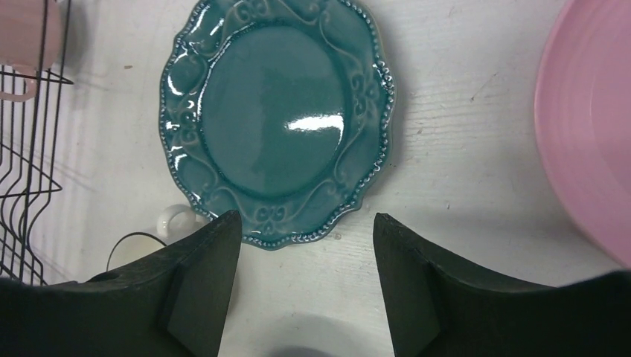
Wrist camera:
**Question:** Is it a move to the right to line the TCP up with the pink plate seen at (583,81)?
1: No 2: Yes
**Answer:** 2

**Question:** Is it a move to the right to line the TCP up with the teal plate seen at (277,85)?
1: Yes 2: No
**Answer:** 2

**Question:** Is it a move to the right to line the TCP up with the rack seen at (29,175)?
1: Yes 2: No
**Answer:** 2

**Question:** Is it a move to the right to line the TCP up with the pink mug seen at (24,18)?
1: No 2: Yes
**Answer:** 1

